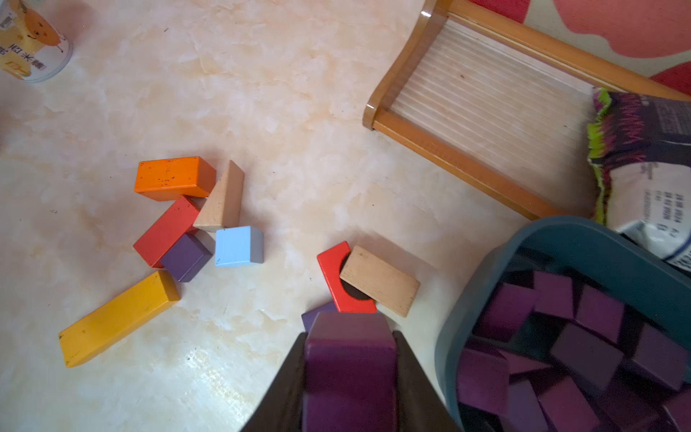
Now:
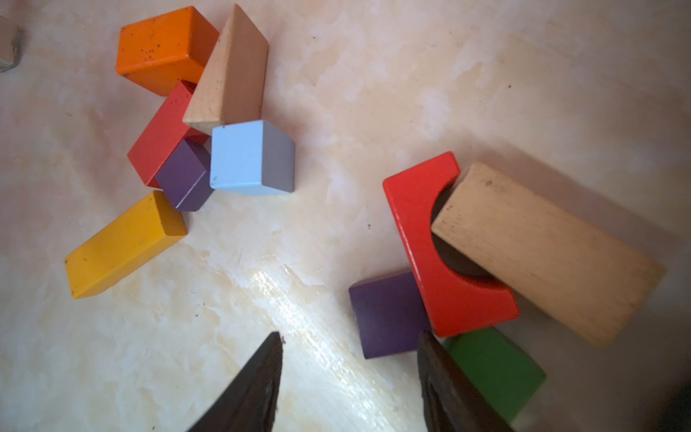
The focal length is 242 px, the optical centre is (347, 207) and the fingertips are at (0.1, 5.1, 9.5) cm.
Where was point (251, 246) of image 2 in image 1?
[233, 301]
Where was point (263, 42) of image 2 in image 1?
[242, 174]
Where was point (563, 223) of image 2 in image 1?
[388, 269]
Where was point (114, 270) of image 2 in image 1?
[115, 335]
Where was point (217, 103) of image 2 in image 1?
[219, 215]
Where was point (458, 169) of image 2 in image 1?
[349, 248]
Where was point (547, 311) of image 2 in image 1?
[385, 305]
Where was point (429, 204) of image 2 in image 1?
[338, 265]
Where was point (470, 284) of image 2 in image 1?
[357, 300]
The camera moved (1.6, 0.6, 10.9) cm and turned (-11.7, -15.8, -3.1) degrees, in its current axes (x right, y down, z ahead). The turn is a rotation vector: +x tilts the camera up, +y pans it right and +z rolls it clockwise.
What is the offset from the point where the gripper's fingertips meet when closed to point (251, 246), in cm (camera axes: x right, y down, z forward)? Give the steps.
Match in image 1: (233, 301)
Lens distortion: small
Without the rotation = (233, 301) rotated by (11.7, 15.8, 3.1) degrees = (308, 238)
Parallax in x = 308 - 251 = 57 px
Pixels from centre = 308 - 347 = -39 px
Depth = (focal length * move right - pixels from centre * move ahead) / parallax = (242 * 1.6 - (-39) * 10.9) / 57 = (387.2 - (-425.1)) / 57 = 812.3 / 57 = 14.3 cm
Right of the camera ~ -5.6 cm
Down from the camera ~ 2.1 cm
From the fingertips = (right, down, depth) - fingertips = (-5.6, 2.1, 14.3) - (0.1, 5.1, 9.5) = (-5.7, -3.0, 4.8) cm
Between the fingers? no
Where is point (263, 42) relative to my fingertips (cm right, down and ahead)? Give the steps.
Match in image 1: (242, 174)
Lens distortion: small, but non-square pixels can throw off triangulation
Estimated depth ~ 14.7 cm
Right of the camera ~ -5.1 cm
Down from the camera ~ -9.4 cm
From the fingertips = (right, down, depth) - fingertips = (-5.1, -9.4, 14.7) - (0.1, 5.1, 9.5) = (-5.2, -14.5, 5.2) cm
Between the fingers? no
